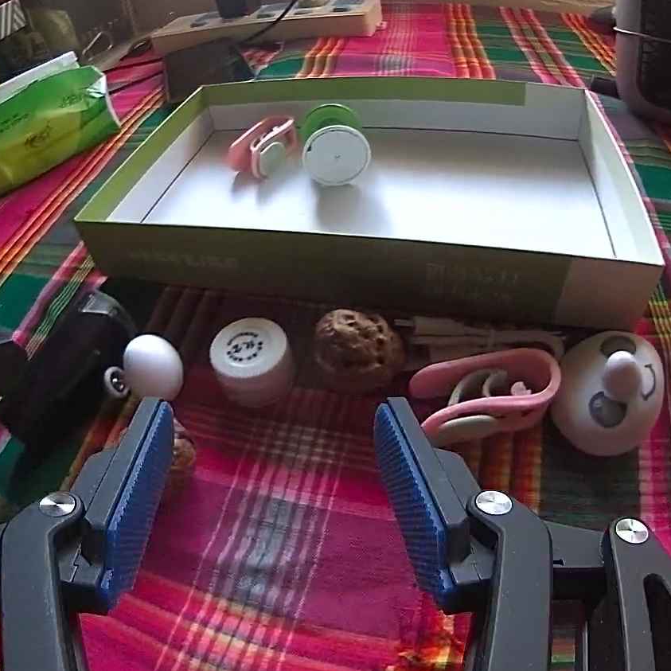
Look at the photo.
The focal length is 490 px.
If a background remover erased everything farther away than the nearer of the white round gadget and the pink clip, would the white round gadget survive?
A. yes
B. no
A. yes
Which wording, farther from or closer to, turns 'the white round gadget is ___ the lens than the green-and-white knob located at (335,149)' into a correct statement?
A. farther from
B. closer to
B. closer to
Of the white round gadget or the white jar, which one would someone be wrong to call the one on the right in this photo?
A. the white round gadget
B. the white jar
B. the white jar
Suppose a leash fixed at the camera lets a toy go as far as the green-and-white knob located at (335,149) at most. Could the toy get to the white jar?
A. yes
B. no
A. yes
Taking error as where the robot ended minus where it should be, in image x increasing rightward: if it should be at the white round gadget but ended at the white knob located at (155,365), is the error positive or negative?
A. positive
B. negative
B. negative
